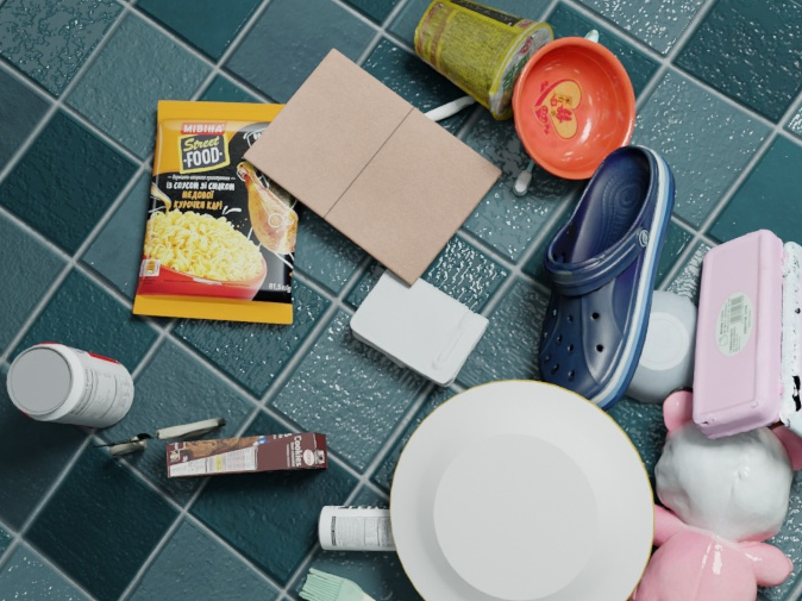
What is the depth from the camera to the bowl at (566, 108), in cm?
102.5
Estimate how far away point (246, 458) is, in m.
1.016
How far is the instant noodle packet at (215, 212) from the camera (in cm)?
108.2
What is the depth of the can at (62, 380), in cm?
102.3
